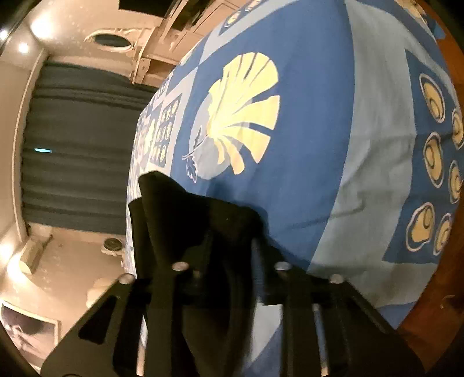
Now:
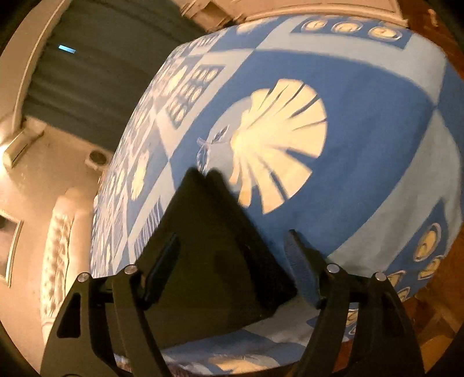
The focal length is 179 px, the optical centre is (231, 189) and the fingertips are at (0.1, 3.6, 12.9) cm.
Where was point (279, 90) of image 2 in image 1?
[226, 72]
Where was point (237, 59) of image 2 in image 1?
[188, 81]
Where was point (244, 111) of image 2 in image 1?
[208, 106]
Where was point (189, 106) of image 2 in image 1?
[167, 142]
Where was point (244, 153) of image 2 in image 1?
[221, 132]
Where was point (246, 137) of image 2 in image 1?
[217, 121]
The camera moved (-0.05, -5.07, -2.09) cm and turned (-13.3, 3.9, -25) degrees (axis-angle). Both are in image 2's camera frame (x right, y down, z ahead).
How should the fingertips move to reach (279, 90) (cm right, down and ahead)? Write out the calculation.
Same point in image 1: (226, 72)
Lens distortion: too large to triangulate
Estimated depth: about 14.7 cm
Right of the camera: about 4.5 cm
Down from the camera: about -9.4 cm
From the fingertips = (right, down, depth) - fingertips = (4.5, -9.4, 14.7) - (0.1, 3.6, 12.9) = (4.4, -13.0, 1.8) cm
Between the fingers? no
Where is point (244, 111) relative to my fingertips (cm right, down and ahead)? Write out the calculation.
Same point in image 1: (208, 106)
Lens distortion: small
Without the rotation = (208, 106) rotated by (13.3, -3.9, 25) degrees = (245, 44)
Shift in y = 44 - 111 = -67 px
Pixels from centre = 44 - 189 = -145 px
Depth = (focal length * move down - pixels from centre * move ahead) / shift = (179 * (-5.07) - (-145) * (-2.09)) / (-67) = (-907.53 - 303.05) / (-67) = -1210.58 / (-67) = 18.1 cm
Right of the camera: about 1.4 cm
Down from the camera: about -8.6 cm
From the fingertips = (right, down, depth) - fingertips = (1.4, -8.6, 18.1) - (0.1, 3.6, 12.9) = (1.3, -12.2, 5.2) cm
Between the fingers? no
